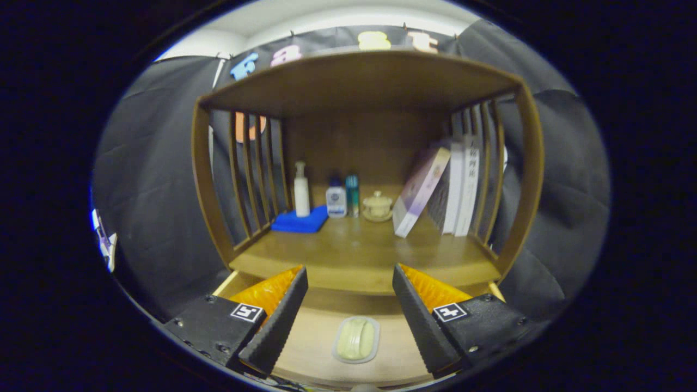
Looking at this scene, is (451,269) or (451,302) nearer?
(451,302)

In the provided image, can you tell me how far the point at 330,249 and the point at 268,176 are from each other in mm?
299

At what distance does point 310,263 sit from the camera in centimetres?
30.9

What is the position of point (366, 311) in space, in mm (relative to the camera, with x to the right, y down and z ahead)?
(27, 271, 290)

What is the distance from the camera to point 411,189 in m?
0.421

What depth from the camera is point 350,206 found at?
0.535 m

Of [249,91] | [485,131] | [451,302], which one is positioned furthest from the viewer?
[485,131]

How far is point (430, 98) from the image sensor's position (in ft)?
1.025

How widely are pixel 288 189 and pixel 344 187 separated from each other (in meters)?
0.194

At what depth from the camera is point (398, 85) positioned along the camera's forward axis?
0.259 metres

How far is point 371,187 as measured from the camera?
0.538 meters

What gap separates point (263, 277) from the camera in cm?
25.4

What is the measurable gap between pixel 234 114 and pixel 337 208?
1.364 ft

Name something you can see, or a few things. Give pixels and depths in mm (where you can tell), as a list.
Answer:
- blue folded cloth (301,221): 455 mm
- white pump bottle (301,190): 519 mm
- drawer (321,348)
- little lidded cup (377,206): 466 mm
- clear little tray (356,340)

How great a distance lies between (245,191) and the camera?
0.927 metres

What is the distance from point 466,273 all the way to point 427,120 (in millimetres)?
470

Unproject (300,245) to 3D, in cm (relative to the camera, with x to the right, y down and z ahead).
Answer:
(-12.1, 12.4, 37.9)

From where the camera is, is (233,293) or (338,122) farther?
(338,122)
